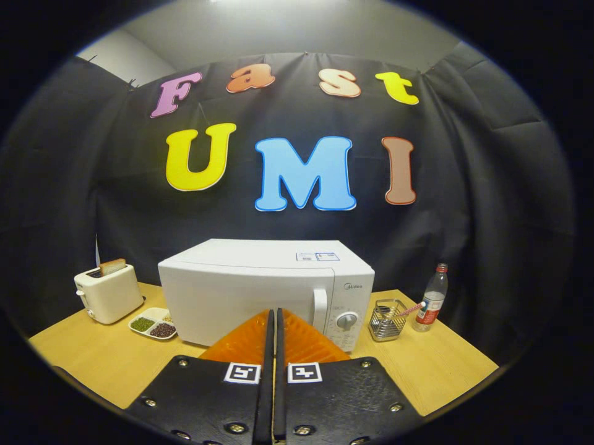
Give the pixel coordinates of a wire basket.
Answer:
[387,319]

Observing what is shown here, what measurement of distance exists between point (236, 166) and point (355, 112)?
0.527 metres

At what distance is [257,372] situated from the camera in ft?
0.195

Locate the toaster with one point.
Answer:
[108, 292]

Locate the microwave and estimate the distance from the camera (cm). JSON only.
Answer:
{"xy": [263, 290], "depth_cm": 30.7}

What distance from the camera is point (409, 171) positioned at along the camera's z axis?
2.199 feet

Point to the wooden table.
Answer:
(90, 358)

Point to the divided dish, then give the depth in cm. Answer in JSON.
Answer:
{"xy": [153, 324], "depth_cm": 38.4}

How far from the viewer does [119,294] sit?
37.9 centimetres

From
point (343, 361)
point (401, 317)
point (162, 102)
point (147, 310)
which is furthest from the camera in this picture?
point (162, 102)

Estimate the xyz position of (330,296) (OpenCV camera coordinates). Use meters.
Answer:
(0.057, 0.139, 0.309)

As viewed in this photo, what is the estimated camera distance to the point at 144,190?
66.0cm

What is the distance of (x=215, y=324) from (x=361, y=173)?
67.3cm

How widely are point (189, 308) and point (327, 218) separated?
525 millimetres

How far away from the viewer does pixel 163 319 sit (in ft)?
1.379

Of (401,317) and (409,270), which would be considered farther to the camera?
(409,270)

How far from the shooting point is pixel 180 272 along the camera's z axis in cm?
30.5

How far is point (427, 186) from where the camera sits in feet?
2.181

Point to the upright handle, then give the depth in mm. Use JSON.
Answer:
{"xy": [320, 309], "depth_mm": 284}

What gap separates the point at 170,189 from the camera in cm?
67.2

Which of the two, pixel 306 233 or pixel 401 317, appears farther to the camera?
pixel 306 233

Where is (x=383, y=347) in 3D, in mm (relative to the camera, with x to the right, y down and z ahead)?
(207, 324, 350)

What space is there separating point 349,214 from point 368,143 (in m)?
0.321
